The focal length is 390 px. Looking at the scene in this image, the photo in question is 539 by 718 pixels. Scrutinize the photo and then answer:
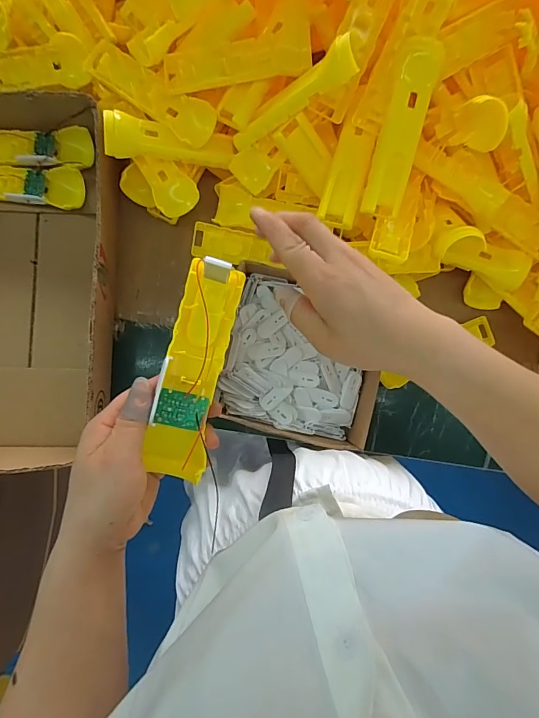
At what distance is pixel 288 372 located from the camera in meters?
0.512

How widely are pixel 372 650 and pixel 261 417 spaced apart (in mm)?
328

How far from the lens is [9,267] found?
51.7 centimetres

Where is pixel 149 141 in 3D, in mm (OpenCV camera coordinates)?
(-140, -255, 460)

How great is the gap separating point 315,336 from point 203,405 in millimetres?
97

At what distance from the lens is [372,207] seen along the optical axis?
421 mm

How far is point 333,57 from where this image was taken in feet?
1.243

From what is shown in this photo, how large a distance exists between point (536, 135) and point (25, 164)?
0.605 m

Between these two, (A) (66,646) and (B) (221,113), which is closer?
(A) (66,646)

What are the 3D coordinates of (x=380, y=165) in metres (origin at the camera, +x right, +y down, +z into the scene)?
(0.117, -0.205, 0.417)

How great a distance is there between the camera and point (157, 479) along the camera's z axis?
309 millimetres

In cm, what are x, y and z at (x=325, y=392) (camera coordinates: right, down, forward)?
(7.3, 4.4, 51.2)

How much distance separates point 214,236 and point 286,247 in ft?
0.889

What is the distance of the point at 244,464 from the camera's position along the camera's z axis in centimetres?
54.1

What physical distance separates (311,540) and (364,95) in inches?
17.69

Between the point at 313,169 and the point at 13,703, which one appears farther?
the point at 313,169

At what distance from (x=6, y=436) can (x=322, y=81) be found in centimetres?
55.2

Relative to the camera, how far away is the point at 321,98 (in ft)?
1.457

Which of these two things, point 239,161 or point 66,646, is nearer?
point 66,646

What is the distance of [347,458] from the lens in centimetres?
41.6

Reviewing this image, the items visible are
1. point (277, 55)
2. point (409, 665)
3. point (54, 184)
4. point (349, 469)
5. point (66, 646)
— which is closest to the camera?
point (409, 665)

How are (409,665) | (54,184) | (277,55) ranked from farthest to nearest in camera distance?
1. (54,184)
2. (277,55)
3. (409,665)

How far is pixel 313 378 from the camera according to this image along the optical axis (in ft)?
1.672
